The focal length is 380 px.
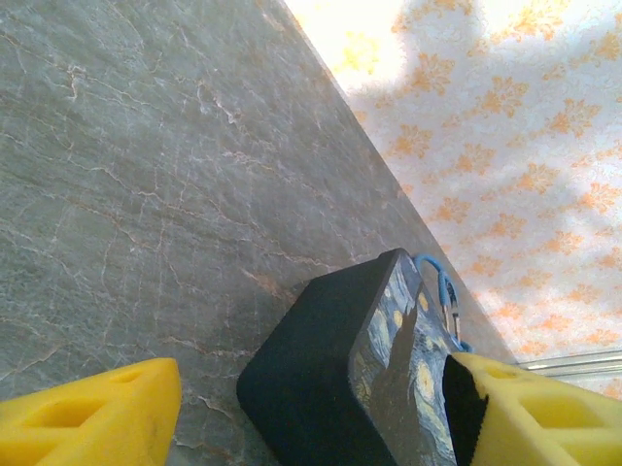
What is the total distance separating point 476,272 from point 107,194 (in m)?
0.66

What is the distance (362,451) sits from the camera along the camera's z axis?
172mm

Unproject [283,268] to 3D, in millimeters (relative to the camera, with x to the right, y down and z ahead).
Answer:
(-16, 24, 271)

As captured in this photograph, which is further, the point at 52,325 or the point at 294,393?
the point at 294,393

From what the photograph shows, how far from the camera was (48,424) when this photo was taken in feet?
0.21

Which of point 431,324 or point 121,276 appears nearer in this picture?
point 121,276

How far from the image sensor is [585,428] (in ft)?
0.21

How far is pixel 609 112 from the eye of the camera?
18.28 inches

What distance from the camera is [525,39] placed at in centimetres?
42.9

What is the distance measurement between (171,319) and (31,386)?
6.3cm

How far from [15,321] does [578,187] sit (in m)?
0.65

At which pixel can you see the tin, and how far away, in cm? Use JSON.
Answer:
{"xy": [340, 389], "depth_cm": 16.3}

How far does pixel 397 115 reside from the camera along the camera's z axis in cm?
51.9

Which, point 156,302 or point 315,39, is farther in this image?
point 315,39

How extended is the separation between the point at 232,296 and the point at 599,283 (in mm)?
700

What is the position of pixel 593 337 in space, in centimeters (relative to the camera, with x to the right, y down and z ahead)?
(56.8, 20.5, 74.9)

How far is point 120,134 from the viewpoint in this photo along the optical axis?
0.652ft

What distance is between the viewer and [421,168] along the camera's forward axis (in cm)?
56.9
